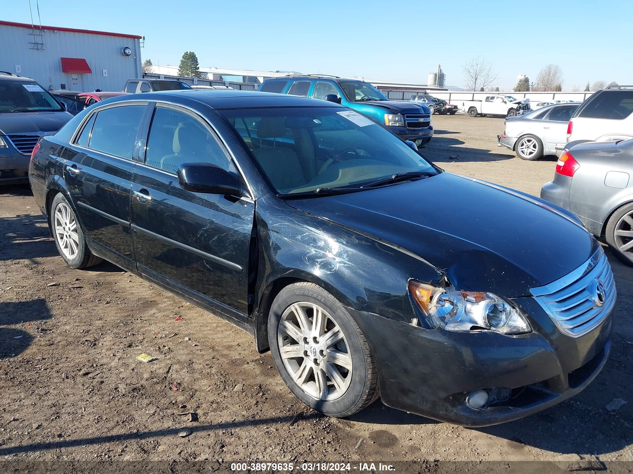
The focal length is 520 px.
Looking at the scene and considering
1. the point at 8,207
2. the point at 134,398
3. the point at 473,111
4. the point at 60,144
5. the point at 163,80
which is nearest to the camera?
the point at 134,398

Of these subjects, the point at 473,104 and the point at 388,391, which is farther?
the point at 473,104

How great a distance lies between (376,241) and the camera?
2.66 meters

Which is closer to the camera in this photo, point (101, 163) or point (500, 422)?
point (500, 422)

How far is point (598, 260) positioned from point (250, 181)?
213cm

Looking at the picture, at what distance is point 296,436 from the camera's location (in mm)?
2754

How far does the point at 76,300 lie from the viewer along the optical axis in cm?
445

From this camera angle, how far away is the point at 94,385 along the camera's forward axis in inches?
126

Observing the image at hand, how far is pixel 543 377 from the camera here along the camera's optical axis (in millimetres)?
2469

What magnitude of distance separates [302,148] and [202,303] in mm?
1285

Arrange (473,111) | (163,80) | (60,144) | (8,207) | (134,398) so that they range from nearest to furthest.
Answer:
1. (134,398)
2. (60,144)
3. (8,207)
4. (163,80)
5. (473,111)

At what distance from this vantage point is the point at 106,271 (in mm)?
5145

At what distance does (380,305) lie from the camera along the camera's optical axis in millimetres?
2518

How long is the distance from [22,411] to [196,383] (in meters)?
0.97

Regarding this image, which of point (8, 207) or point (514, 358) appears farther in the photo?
point (8, 207)

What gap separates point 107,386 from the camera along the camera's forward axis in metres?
3.21

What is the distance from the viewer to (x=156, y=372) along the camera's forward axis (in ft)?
11.1

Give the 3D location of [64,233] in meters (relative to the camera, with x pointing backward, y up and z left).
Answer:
(-5.11, 0.04, 2.49)

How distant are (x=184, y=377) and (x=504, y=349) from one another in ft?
6.54

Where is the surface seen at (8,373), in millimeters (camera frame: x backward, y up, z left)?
(-3320, -879, 1984)

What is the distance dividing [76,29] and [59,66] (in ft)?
7.83

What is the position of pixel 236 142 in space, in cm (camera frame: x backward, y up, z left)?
(-334, 61, 52)

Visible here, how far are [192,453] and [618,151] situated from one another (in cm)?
516
